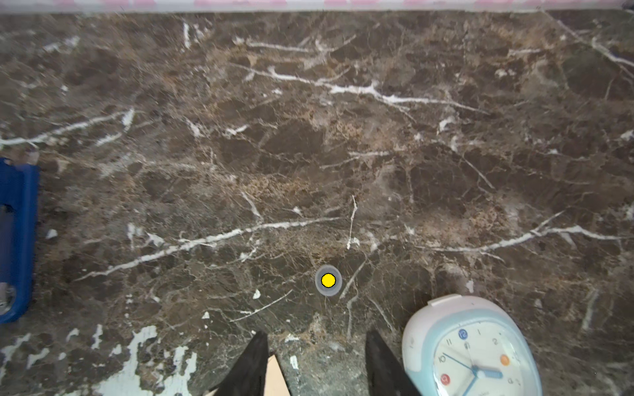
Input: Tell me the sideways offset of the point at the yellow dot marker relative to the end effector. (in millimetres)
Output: right by 15
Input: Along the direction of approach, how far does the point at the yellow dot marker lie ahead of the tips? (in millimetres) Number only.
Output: 106
